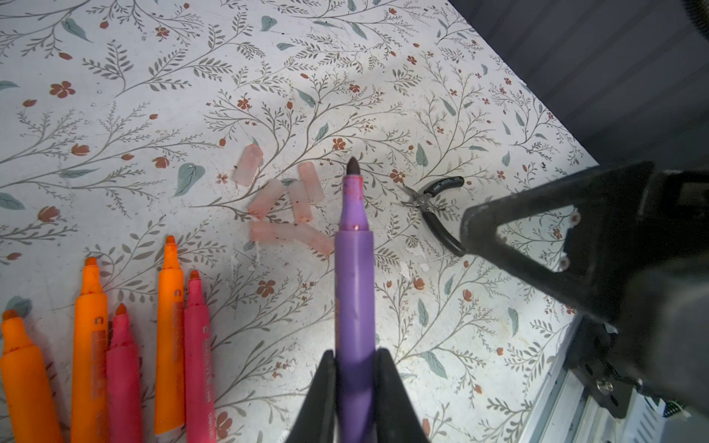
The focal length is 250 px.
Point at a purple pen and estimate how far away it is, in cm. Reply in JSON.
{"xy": [353, 237], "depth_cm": 7.9}
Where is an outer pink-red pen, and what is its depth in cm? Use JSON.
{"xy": [122, 356], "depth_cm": 15.2}
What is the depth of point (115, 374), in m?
0.149
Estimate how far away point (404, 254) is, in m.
0.251
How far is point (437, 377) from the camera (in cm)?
21.6
